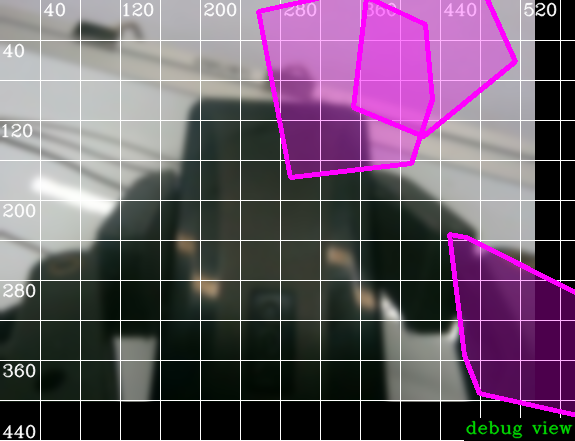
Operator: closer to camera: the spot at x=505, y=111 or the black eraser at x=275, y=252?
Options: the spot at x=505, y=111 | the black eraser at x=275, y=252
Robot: the black eraser at x=275, y=252
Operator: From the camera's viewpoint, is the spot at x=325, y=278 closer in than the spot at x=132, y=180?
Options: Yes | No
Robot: Yes
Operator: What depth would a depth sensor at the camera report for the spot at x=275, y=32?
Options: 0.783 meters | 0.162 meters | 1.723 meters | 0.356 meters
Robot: 0.162 meters
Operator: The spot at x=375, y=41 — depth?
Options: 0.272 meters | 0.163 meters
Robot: 0.163 meters
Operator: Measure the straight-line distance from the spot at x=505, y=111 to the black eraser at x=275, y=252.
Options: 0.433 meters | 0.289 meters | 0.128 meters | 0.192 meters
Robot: 0.128 meters
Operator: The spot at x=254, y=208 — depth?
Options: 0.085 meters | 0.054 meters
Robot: 0.085 meters
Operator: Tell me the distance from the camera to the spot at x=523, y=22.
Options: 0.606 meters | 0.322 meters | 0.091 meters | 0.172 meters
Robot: 0.172 meters
